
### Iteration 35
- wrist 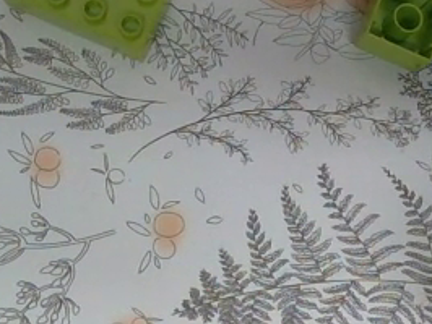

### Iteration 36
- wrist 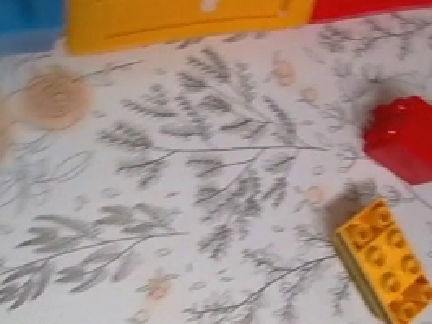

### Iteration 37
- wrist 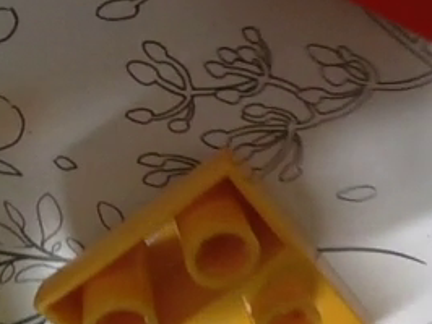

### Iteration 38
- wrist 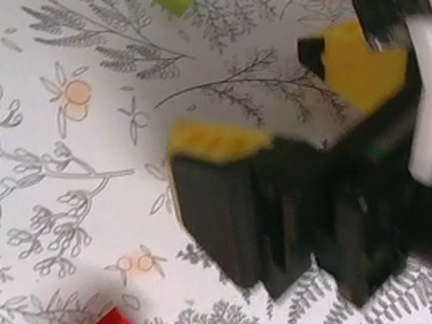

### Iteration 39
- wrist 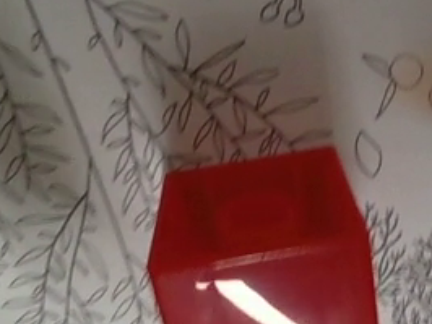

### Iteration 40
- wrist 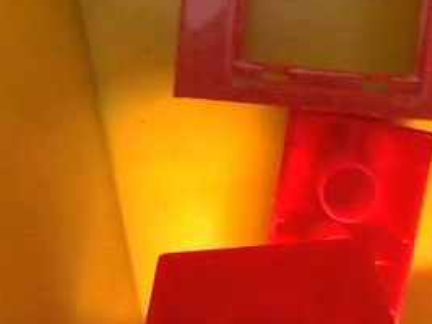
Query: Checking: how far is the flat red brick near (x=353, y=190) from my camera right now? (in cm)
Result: 13.2
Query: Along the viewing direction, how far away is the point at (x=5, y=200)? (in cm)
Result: 10.2
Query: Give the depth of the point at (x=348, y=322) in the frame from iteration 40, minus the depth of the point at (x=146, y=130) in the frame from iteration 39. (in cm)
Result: -3.3
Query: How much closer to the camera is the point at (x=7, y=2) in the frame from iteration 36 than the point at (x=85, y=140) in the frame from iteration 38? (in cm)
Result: 4.8
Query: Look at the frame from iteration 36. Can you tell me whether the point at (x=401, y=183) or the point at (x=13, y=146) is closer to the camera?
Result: point at (x=13, y=146)
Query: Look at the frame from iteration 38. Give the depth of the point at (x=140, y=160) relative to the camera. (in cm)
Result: 28.5
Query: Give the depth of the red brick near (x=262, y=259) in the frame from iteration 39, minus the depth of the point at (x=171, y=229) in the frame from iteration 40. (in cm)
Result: -7.2
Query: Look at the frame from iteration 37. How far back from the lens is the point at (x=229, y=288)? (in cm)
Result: 8.6
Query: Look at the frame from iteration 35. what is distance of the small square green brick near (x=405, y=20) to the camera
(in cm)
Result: 27.3
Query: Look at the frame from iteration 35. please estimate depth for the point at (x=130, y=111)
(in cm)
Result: 27.7
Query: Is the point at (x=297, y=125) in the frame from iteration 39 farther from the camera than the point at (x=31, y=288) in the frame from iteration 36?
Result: No
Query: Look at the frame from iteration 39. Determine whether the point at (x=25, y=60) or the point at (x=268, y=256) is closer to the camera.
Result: point at (x=268, y=256)
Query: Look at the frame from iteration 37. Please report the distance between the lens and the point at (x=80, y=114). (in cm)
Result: 9.2
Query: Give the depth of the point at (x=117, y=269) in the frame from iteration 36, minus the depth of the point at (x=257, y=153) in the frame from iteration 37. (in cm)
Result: 19.0
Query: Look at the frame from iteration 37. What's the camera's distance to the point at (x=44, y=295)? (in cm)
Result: 8.3
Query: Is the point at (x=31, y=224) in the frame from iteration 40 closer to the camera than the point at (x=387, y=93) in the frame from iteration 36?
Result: Yes
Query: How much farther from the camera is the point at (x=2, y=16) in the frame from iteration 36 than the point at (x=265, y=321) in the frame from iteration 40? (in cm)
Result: 14.7
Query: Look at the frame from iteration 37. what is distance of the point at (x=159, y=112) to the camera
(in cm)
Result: 9.4
